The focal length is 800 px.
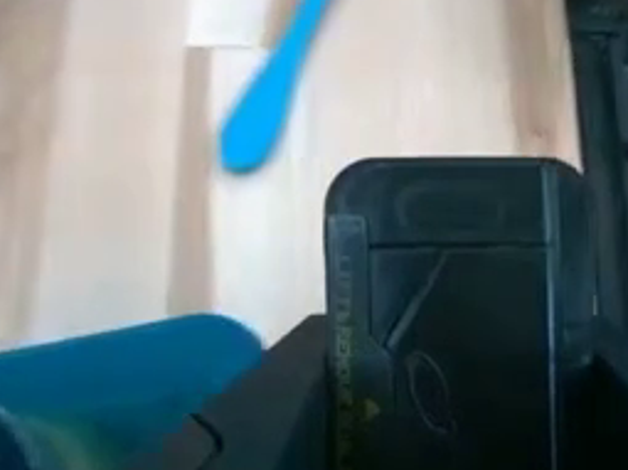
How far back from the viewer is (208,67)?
29.3 centimetres

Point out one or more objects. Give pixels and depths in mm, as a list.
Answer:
- dark rectangular packet [451, 390]: 85 mm

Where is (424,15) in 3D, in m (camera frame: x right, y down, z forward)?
(0.042, -0.083, 0.297)

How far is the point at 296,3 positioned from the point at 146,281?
117mm

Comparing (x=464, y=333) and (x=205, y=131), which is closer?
(x=464, y=333)

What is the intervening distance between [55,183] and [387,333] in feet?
0.719

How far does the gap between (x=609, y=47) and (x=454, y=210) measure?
0.777 feet

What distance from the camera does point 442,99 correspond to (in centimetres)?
28.8

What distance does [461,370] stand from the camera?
8.5 centimetres

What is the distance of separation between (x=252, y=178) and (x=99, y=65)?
0.071 m

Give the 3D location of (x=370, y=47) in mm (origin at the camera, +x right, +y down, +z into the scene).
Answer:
(22, -69, 294)

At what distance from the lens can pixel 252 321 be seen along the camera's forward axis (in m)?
0.267

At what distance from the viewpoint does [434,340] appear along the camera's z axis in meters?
0.086

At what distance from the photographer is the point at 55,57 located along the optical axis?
295mm

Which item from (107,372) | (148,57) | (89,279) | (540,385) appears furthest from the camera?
(148,57)

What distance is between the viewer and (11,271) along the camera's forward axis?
0.896 ft

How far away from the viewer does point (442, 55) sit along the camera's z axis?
0.293 m

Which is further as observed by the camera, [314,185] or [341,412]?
[314,185]
